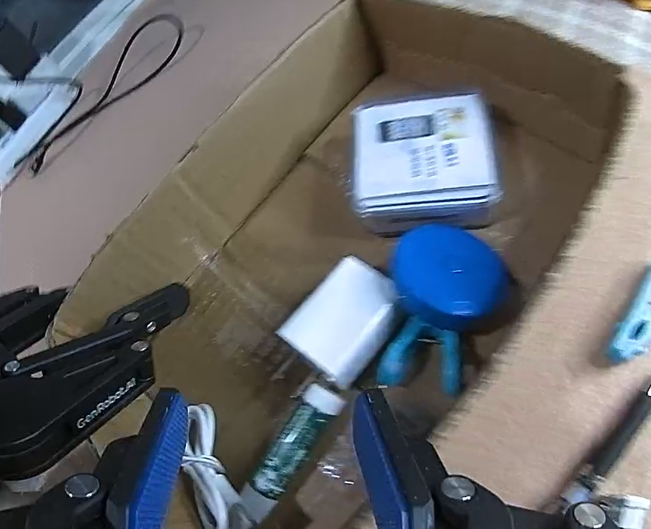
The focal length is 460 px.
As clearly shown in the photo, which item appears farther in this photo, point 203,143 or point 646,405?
point 203,143

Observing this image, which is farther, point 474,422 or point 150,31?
point 150,31

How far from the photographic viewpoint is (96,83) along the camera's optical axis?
0.425 m

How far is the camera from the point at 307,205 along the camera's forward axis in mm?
252

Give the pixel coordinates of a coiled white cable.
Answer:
(206, 472)

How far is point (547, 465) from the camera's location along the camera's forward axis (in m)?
0.162

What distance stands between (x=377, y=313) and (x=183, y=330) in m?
0.115

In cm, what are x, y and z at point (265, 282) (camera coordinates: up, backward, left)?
(-1.0, -23.9, 3.1)

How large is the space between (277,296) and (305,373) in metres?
0.045

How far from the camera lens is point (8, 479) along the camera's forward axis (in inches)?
4.64

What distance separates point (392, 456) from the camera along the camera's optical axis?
3.39 inches

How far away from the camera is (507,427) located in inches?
6.89

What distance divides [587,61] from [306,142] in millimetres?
166

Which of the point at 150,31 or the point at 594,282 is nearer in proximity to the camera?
the point at 594,282

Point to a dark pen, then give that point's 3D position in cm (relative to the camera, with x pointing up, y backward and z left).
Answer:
[625,435], at (-6.7, -14.9, -12.6)

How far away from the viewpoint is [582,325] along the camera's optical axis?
0.181m

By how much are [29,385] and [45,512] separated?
0.330 feet

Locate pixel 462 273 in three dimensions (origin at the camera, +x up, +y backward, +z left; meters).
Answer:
(-0.003, -0.183, -0.057)

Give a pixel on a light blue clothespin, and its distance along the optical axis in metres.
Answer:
[647, 313], 0.162 metres

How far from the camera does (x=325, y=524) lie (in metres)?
0.173
